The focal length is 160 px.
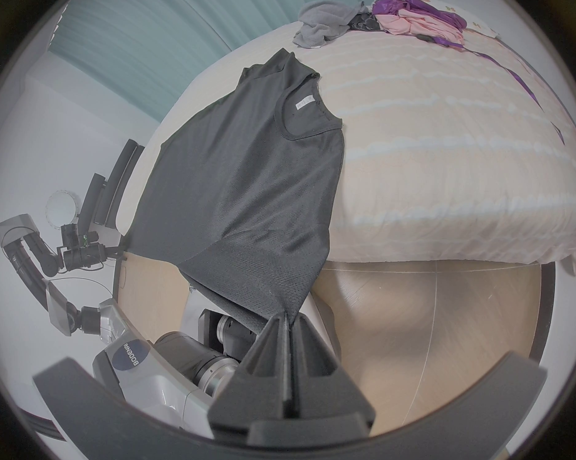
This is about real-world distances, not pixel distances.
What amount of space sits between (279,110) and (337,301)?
1.794 ft

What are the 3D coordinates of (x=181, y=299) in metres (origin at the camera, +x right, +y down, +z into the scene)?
(-0.659, 0.428, 0.822)

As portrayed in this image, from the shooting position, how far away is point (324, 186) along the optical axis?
15.7 cm

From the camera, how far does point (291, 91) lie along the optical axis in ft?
0.755

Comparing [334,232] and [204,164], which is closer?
[334,232]

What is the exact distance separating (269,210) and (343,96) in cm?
20.2

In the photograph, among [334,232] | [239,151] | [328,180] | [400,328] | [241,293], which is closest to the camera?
[241,293]

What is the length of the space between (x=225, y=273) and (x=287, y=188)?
0.109 meters

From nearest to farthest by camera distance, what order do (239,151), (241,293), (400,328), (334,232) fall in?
1. (241,293)
2. (334,232)
3. (239,151)
4. (400,328)

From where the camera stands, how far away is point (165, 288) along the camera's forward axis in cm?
92.7

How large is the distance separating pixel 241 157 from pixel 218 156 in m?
0.086

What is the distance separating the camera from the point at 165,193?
0.332 m

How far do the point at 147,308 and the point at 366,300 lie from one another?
1604mm

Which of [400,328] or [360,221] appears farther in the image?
[400,328]

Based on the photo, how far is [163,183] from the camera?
35.3 cm

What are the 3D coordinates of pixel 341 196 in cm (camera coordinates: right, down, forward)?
(5.6, -3.5, 16.1)

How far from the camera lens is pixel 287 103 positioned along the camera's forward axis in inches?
8.98

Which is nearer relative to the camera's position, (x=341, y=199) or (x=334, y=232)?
(x=341, y=199)

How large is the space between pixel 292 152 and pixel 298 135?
0.104 feet

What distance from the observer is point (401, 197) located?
0.453ft

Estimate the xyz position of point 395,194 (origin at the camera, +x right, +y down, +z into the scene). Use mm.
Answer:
(107, -36, 140)

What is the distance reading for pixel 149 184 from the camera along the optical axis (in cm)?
42.1

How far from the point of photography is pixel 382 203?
0.147 meters
